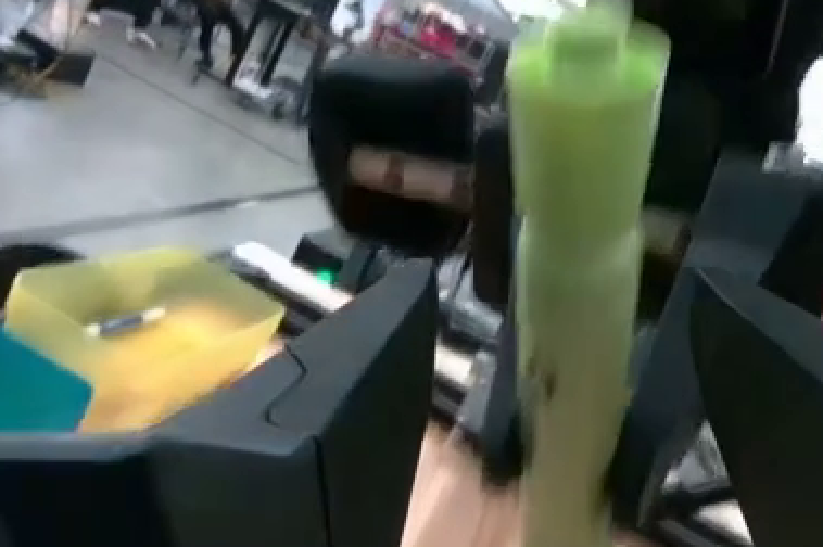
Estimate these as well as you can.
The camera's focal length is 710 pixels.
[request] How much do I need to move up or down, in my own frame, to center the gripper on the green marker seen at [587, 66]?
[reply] Up 39 millimetres
